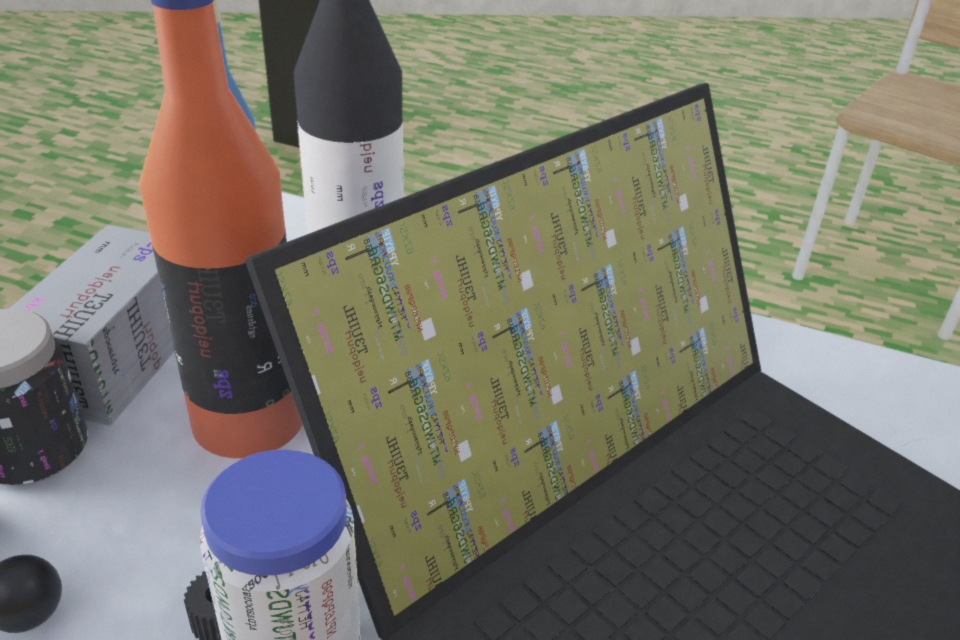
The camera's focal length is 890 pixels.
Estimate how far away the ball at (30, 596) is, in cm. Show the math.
Physical size ≈ 3.7 cm
Endpoints: (30, 629), (31, 555)
Apparent size = sqrt((31 - 30)^2 + (629 - 555)^2) = 74 px
Distance = focal length * physical size / apparent size = 890 * 3.7 / 74 = 44.5 cm
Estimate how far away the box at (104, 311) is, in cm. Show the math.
Physical size ≈ 9.8 cm
Endpoints: (63, 263), (156, 372)
Apparent size = sqrt((156 - 63)^2 + (372 - 263)^2) = 143 px
Distance = focal length * physical size / apparent size = 890 * 9.8 / 143 = 61.0 cm
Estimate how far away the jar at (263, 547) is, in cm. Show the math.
Physical size ≈ 6.5 cm
Endpoints: (202, 552), (354, 542)
Apparent size = sqrt((354 - 202)^2 + (552 - 542)^2) = 152 px
Distance = focal length * physical size / apparent size = 890 * 6.5 / 152 = 38.1 cm
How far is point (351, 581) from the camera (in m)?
0.410
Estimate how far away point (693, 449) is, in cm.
58.7
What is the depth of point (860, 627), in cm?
48.4
